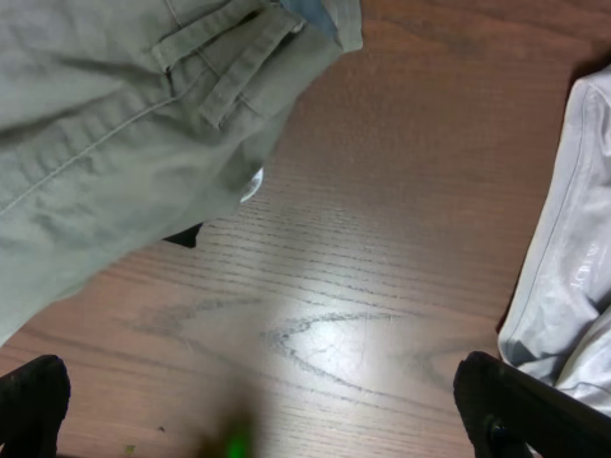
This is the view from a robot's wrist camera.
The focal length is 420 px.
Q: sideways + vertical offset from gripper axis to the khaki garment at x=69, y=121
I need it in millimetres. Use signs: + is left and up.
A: (74, 40)
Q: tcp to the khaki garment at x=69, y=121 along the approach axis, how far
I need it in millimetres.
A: 89
